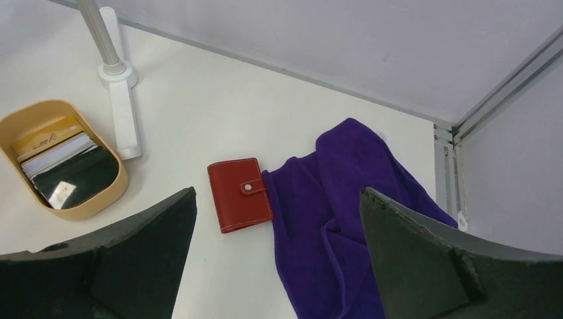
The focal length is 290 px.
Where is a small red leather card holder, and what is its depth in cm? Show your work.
Pixel: (243, 209)
Edges: (213, 199), (265, 188)
Apparent size = sqrt((265 - 213)^2 + (199 - 188)^2) = 53 px
Real size: about 7.6 cm
Depth = focal length * real size / apparent size = 290 * 7.6 / 53 = 41.6 cm
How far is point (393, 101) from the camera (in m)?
0.603
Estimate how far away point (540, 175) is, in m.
0.393
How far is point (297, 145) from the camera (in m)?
0.497
